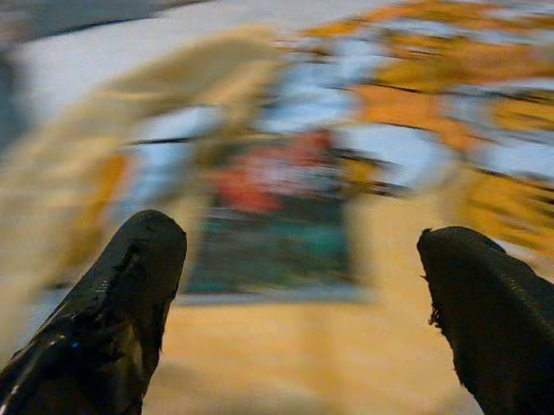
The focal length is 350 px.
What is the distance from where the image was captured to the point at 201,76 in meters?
0.413

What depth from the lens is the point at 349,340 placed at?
8.15 inches

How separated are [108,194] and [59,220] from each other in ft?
0.160

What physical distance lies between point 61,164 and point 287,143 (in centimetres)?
21.6

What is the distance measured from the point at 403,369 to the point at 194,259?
166 millimetres

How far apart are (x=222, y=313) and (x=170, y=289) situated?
155 mm

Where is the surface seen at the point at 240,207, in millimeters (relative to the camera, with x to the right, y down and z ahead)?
(-33, 2, 312)

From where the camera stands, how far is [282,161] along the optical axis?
348 millimetres

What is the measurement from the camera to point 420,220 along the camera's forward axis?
0.904ft

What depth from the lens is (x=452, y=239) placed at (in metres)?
0.088

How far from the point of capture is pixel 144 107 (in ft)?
1.216

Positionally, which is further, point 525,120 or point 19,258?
point 525,120

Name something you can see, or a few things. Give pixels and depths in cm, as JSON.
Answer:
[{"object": "book", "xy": [277, 225], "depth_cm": 28.6}]

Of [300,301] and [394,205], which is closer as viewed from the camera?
[300,301]

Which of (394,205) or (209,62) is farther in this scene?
(209,62)

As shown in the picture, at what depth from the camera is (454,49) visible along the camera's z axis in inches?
21.20

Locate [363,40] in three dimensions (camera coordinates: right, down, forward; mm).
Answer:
(154, -295, 622)

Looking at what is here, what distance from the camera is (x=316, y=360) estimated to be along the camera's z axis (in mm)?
201
